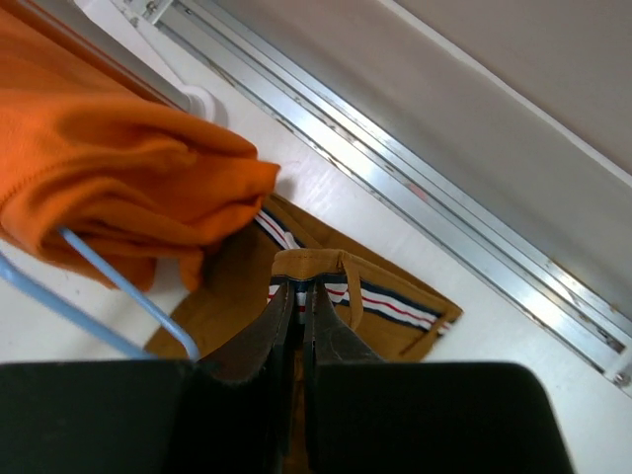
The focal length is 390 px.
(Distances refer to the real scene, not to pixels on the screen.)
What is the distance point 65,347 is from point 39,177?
288 mm

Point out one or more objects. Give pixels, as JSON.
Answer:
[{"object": "thin blue wire hanger", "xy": [130, 287]}, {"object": "striped waistband", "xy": [326, 272]}]

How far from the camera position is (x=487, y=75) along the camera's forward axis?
222 mm

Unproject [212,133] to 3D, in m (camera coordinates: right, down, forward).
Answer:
(-0.075, -0.076, 0.280)

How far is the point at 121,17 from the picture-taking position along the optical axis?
1.382ft

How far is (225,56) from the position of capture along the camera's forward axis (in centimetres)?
41.1

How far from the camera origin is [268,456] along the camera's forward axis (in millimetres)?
67

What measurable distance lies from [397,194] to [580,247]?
16.1 cm

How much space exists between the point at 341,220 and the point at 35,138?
0.248 m

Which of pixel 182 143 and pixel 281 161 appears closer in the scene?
pixel 182 143

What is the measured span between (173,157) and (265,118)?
0.532 ft

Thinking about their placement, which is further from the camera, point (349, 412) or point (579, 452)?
point (579, 452)

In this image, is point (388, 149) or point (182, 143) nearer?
point (182, 143)

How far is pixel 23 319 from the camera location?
40.1cm

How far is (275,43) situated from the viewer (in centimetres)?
40.1

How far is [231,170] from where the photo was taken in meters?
0.306

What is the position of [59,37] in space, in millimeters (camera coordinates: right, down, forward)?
(-143, -112, 213)

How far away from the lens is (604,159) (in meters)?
0.213
